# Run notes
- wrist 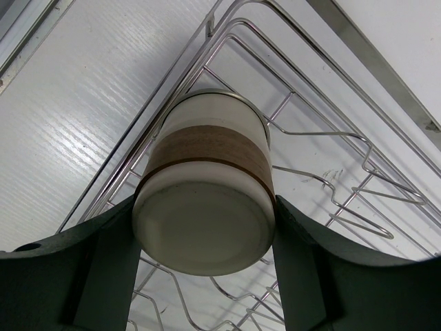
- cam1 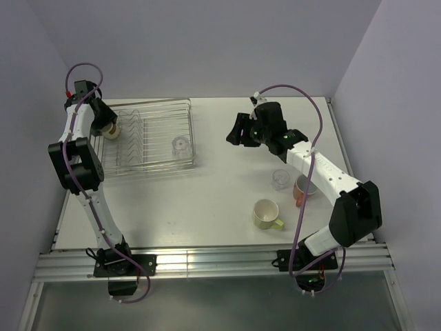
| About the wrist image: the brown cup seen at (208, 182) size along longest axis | 103mm |
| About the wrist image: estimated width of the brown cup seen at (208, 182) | 58mm |
